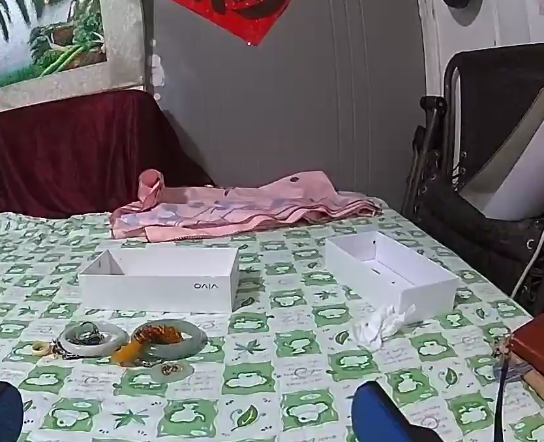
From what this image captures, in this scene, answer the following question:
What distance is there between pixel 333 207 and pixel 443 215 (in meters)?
0.251

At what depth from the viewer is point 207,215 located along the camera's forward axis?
777mm

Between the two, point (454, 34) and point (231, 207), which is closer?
point (231, 207)

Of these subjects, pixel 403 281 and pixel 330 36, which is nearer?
pixel 403 281

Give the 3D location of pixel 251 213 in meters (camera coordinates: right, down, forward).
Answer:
(-0.038, -0.015, 0.750)

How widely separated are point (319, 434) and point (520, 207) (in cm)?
55.3

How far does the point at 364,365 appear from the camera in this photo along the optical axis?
341 mm

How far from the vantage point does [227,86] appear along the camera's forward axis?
1037mm

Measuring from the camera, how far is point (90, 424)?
0.834 ft

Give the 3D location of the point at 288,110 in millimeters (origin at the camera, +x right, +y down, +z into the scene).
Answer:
(53, -300, 1064)

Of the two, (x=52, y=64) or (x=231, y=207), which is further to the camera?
(x=52, y=64)

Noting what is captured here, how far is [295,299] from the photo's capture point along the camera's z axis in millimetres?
469

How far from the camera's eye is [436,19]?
0.960 m

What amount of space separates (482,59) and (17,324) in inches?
39.49

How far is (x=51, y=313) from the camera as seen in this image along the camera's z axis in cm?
42.6

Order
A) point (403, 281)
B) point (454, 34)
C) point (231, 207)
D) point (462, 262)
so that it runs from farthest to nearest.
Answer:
point (454, 34), point (231, 207), point (462, 262), point (403, 281)

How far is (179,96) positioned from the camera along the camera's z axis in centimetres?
103.4

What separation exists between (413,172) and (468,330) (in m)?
0.680

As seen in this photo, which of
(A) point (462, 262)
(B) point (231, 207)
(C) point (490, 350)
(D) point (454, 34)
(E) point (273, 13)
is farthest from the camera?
(E) point (273, 13)

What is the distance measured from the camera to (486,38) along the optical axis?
765 mm

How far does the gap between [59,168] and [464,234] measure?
89.7 cm

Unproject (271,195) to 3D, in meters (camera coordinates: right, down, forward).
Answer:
(-0.002, -0.063, 1.005)

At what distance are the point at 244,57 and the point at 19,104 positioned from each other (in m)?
0.650
